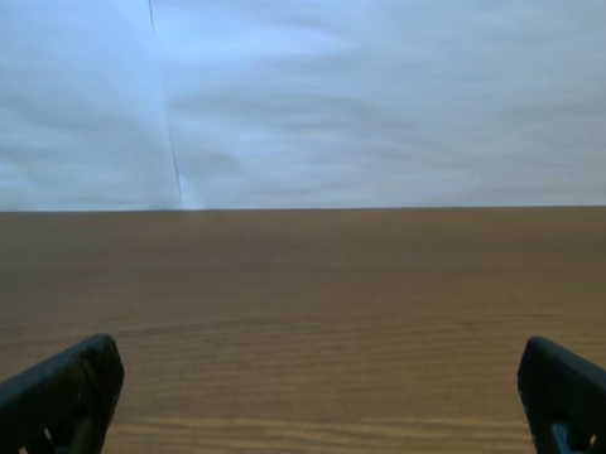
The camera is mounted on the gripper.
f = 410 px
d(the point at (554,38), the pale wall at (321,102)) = 31.4 centimeters.
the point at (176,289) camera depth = 47.9 centimeters.
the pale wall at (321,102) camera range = 58.0 centimeters.
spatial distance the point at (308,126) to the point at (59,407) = 55.1 centimeters.
